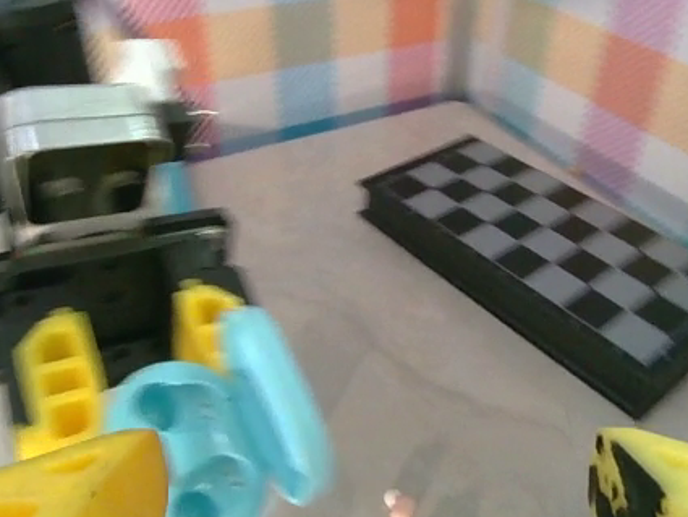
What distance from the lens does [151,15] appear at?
736 mm

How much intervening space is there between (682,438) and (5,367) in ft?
1.53

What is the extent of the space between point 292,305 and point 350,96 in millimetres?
435

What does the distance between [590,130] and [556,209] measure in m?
0.19

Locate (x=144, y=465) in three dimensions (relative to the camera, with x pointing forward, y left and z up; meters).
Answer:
(0.088, 0.027, -0.028)

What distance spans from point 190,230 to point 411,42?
2.455 ft

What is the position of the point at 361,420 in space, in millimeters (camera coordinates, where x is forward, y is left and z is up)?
(497, -14, -124)

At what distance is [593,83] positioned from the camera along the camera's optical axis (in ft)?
2.44

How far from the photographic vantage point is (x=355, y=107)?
0.94 metres

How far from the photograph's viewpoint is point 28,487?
7.6 cm

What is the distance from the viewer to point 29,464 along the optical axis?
0.268 feet

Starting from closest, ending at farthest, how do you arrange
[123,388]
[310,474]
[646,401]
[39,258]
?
[310,474], [123,388], [39,258], [646,401]

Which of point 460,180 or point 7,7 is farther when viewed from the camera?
point 460,180

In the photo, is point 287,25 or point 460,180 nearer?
point 460,180

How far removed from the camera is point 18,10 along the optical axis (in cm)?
23.5

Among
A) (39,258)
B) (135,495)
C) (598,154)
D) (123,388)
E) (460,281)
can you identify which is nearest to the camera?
(135,495)

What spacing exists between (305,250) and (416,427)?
0.24 m

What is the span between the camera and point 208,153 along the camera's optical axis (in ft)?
2.86

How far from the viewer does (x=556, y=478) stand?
45.5 centimetres

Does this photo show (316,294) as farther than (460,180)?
No

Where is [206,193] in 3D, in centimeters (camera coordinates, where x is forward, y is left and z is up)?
(74.8, 16.0, 7.6)

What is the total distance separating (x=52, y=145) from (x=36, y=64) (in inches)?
3.63

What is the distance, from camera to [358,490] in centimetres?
45.2
